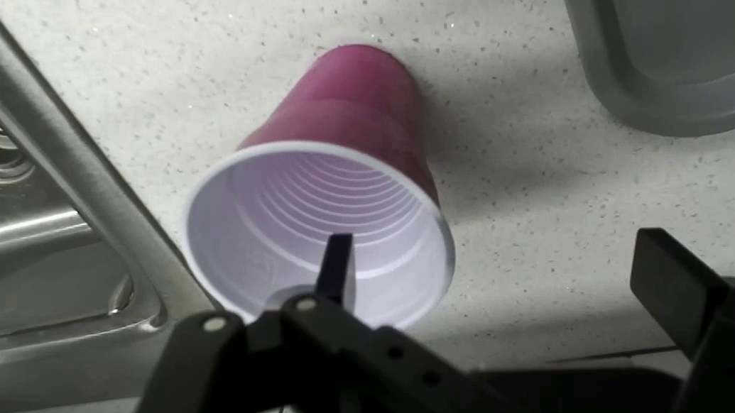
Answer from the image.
Operator: What's the camera's distance to the mauve tumbler located at (363, 106), in inches?
Robot: 7.1 inches
Operator: Identify the one closer to the camera: pixel (483, 359) or pixel (127, 130).
Robot: Pixel (127, 130)
Operator: Pixel (399, 242) to pixel (127, 130), how far, in inches?
Robot: 7.1 inches
Operator: Tell me if pixel (534, 169) is beyond 8 inches from the camera. Yes or no?
Robot: Yes
Operator: Estimate how far the mauve tumbler located at (363, 106) lies from pixel (534, 169) in the physical scene. (Unit: inches)
Robot: 5.7 inches
Operator: How far off is pixel (154, 238) from whoever took this picture, in inches?
Robot: 13.9 inches
Operator: Which object has the greater depth, pixel (83, 293) or pixel (488, 8)?
Robot: Pixel (83, 293)
Operator: What distance separates pixel (399, 242) from the camera, in inches?
Robot: 8.4 inches
